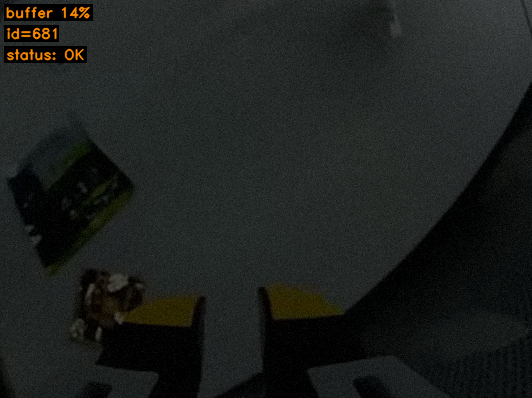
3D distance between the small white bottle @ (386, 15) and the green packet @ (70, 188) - 35.5 centimetres.
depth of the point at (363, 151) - 23.6 centimetres.
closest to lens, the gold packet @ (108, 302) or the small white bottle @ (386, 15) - The gold packet.
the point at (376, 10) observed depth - 27.0 centimetres.
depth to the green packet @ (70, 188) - 25.1 centimetres.
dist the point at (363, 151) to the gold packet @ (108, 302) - 22.6 centimetres.
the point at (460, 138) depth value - 22.8 centimetres.
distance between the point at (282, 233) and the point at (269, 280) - 3.4 centimetres.
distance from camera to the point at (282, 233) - 21.8 centimetres.
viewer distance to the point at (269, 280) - 20.5 centimetres.
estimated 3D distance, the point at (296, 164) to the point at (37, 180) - 25.6 centimetres.
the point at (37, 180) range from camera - 26.0 centimetres.
